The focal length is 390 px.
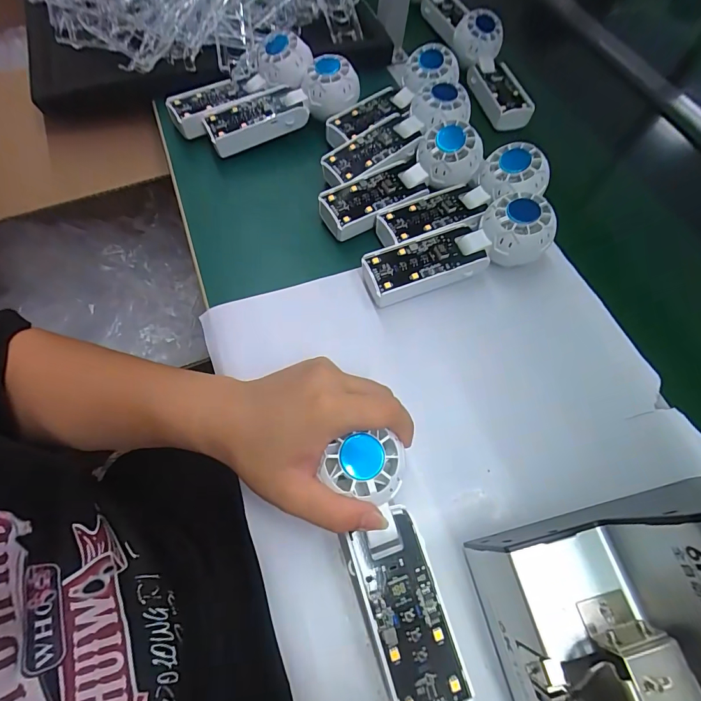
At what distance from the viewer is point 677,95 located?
3.038 ft

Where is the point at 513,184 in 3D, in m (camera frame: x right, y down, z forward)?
(0.152, -0.155, 0.360)

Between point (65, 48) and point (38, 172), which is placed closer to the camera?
point (38, 172)

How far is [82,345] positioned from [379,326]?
264 millimetres

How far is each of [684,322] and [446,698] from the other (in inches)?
58.57

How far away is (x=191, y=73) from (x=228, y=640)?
598mm

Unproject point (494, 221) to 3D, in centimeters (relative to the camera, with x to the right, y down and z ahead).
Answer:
(12.8, -11.4, 34.2)

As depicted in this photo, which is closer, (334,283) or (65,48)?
(334,283)

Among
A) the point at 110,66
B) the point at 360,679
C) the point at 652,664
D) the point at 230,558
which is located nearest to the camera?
the point at 652,664

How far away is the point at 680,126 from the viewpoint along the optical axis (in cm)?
97.6

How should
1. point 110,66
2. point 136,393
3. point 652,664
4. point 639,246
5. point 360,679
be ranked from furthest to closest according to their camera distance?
point 639,246 → point 110,66 → point 136,393 → point 360,679 → point 652,664

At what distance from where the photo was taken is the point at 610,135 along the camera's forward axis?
1.010 meters

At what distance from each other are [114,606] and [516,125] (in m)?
0.642

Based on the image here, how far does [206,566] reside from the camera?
0.350 m

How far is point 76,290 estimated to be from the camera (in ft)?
2.213

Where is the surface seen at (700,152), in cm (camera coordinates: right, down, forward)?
(91.9, -51.9, 101.4)

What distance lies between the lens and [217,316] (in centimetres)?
34.2

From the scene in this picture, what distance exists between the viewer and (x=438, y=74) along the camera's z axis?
429 mm

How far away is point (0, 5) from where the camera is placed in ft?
2.255

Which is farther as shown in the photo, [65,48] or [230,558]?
[65,48]

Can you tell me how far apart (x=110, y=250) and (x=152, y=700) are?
0.687 m

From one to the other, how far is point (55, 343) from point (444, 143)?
395 millimetres

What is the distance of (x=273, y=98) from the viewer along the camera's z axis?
417 millimetres
